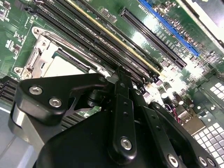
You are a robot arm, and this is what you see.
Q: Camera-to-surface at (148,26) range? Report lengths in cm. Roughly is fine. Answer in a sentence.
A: The surface at (148,26) is at a depth of 14 centimeters.
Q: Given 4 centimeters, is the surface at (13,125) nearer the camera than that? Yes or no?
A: no
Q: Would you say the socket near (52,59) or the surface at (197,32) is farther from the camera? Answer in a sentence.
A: Given the socket near (52,59) and the surface at (197,32), the farther one from the lens is the socket near (52,59).
